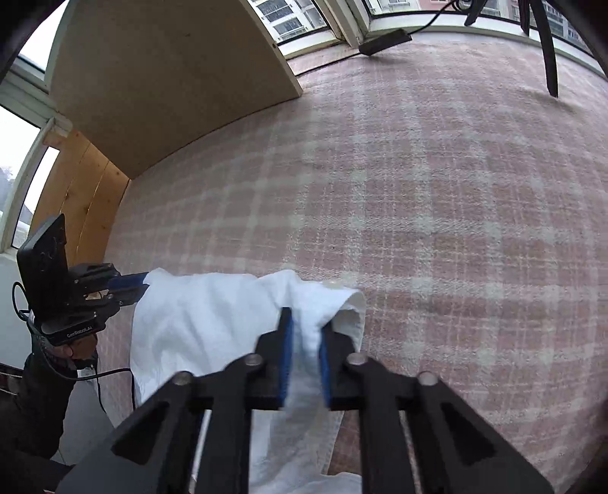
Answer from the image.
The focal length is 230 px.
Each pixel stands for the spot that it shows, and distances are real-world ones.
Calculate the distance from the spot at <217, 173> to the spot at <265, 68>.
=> ~15.3cm.
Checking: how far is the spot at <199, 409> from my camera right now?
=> ~6.4cm.
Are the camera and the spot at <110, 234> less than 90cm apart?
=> Yes.
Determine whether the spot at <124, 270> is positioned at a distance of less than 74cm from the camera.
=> Yes.
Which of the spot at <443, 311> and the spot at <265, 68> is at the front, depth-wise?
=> The spot at <443, 311>.
